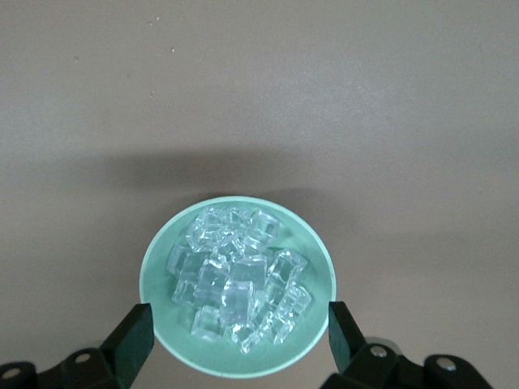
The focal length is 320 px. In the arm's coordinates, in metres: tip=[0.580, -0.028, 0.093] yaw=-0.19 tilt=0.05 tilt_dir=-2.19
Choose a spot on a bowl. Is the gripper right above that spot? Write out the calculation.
Bowl: pixel (220, 358)
Going straight down, the gripper lands at: (248, 254)
Offset right in the picture ≈ -0.021 m
Offset up in the picture ≈ -0.075 m
Picture right, in the arm's axes = (cos(yaw), sin(yaw)) = (cos(-0.19), sin(-0.19)) = (0.982, -0.189)
Picture up, in the arm's axes = (-sin(yaw), cos(yaw)) = (0.189, 0.982)
Move = offset right × picture right + offset up × picture up = -0.021 × (0.982, -0.189) + (-0.075) × (0.189, 0.982) = (-0.035, -0.070) m
Target = tip + move = (0.580, -0.028) + (-0.035, -0.070) = (0.545, -0.098) m
Length of the move = √((-0.035)² + (-0.070)²) = 0.078 m
Lined up (within 0.02 m)? 0.078 ≥ 0.02, so no
